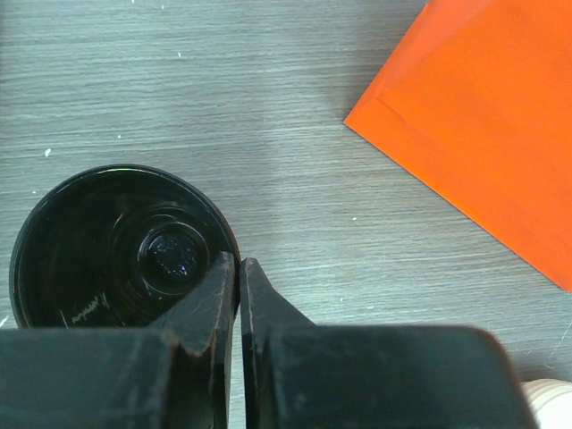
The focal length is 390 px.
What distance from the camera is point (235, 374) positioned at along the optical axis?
0.262m

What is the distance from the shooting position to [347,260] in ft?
0.917

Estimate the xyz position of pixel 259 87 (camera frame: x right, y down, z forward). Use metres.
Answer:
(-0.019, -0.089, 0.271)

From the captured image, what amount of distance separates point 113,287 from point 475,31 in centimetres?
19.3

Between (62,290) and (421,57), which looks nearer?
(62,290)

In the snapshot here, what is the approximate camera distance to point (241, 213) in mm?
266

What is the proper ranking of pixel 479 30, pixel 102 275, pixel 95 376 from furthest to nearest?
1. pixel 102 275
2. pixel 479 30
3. pixel 95 376

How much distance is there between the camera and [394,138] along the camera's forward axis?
25.8 cm

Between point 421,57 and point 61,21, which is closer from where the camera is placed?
point 421,57

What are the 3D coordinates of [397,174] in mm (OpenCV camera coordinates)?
(79, -28, 288)

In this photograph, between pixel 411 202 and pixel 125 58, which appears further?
pixel 411 202

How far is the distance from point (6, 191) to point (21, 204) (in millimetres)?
12

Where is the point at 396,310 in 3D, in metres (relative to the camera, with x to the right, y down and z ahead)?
(0.078, 0.069, 0.285)

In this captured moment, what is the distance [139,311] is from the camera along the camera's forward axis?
195 mm

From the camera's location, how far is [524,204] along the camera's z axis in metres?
0.236

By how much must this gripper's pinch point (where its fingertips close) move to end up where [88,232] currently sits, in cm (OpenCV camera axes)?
(-7.2, -1.2, 2.1)

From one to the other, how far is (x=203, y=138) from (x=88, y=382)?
24.6 cm

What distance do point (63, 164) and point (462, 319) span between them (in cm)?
30.2

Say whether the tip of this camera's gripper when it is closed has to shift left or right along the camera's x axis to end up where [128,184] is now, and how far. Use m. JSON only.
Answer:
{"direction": "left", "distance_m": 0.049}

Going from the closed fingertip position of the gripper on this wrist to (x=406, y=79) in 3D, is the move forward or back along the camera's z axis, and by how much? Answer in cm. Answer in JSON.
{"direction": "forward", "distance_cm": 5.1}

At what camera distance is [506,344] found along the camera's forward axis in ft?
0.984

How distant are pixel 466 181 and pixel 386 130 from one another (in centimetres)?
5.8

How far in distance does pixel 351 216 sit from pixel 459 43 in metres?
0.140

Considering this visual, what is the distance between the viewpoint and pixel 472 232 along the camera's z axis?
0.297m

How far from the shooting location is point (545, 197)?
0.713ft

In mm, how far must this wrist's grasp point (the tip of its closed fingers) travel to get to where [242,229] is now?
119

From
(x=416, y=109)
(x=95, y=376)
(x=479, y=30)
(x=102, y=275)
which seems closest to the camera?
(x=95, y=376)
